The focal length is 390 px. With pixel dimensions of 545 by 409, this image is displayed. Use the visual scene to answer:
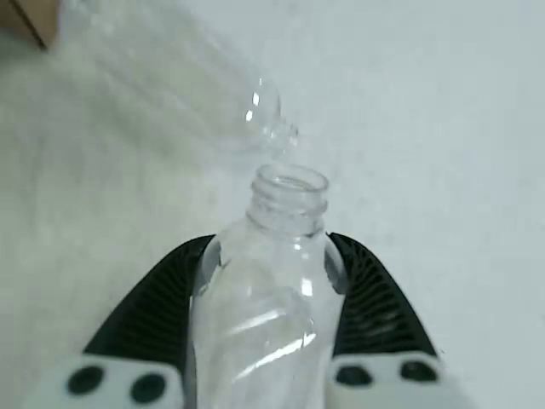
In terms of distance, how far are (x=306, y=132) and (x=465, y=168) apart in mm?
115

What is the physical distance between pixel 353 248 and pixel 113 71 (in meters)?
0.148

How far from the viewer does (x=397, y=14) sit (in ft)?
0.805

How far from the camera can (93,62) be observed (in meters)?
0.190

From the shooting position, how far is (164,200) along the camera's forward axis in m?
0.198

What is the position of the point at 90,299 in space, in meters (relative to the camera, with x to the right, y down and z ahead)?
(-0.086, 0.049, 0.187)

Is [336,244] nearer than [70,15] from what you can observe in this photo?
Yes

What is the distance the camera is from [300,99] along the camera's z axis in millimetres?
222

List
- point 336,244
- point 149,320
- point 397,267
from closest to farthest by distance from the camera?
1. point 149,320
2. point 336,244
3. point 397,267

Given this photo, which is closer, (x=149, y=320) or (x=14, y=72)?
(x=149, y=320)

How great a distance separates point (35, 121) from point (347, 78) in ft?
0.550

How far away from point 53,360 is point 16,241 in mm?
58

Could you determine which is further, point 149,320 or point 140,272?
point 140,272

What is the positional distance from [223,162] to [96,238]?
7.3cm

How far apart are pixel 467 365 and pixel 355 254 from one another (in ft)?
0.633

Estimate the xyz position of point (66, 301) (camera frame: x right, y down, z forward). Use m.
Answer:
(-0.096, 0.049, 0.184)

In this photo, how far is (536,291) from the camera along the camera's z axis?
0.895ft

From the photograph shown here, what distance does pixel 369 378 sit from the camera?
7.5 centimetres

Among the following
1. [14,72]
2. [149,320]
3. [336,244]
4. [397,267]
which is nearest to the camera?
[149,320]

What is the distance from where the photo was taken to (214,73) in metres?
0.206

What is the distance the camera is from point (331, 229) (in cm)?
22.5

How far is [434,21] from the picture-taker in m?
0.255

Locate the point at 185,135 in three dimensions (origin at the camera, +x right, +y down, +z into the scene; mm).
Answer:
(-43, -33, 201)
